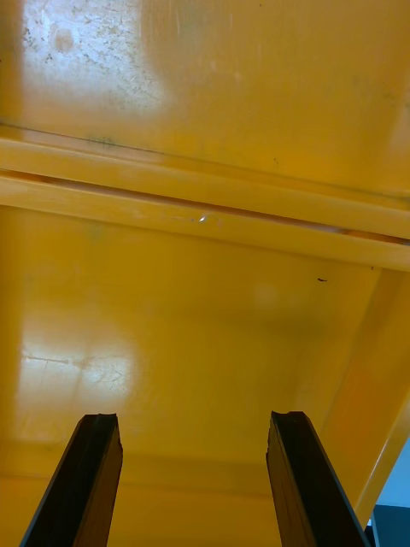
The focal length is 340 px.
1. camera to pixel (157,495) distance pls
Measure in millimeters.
323 millimeters.
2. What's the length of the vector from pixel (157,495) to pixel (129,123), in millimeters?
333 millimeters.
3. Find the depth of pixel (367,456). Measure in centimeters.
25.2 centimeters.
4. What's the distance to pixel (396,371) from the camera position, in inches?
9.3 inches.
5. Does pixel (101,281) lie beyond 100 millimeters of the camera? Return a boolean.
True
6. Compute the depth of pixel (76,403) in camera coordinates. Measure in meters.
0.292 meters.
